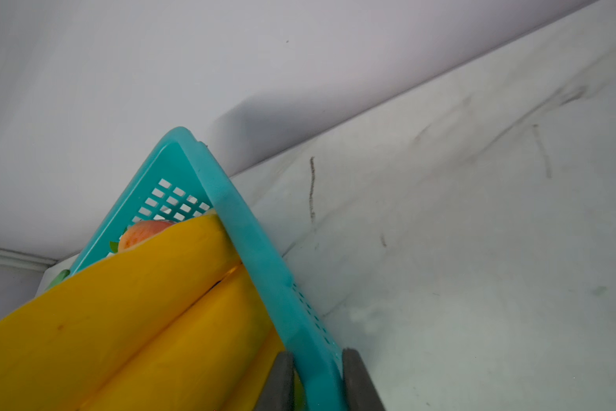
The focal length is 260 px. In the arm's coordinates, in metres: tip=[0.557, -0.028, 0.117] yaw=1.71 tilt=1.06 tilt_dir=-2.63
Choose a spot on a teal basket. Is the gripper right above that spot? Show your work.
Teal basket: at (180, 185)
Where the gripper would land: (313, 363)
Gap right in the image: about -0.157 m
Gap up in the image: about 0.136 m
Image right, in the arm's axes = (cos(yaw), sin(yaw)) = (cos(1.71), sin(1.71)) = (-0.139, 0.990)
Image up, in the arm's axes = (-sin(yaw), cos(yaw)) = (-0.990, -0.139)
Move = gap right * image right + gap up * image up = -0.157 * (-0.139, 0.990) + 0.136 * (-0.990, -0.139) = (-0.113, -0.174) m
Goal = tip + move = (0.557, -0.028) + (-0.113, -0.174) = (0.444, -0.202) m
Distance to move = sqrt((-0.113)^2 + (-0.174)^2) = 0.207 m
Lined up (within 0.02 m)? 0.207 >= 0.02, so no
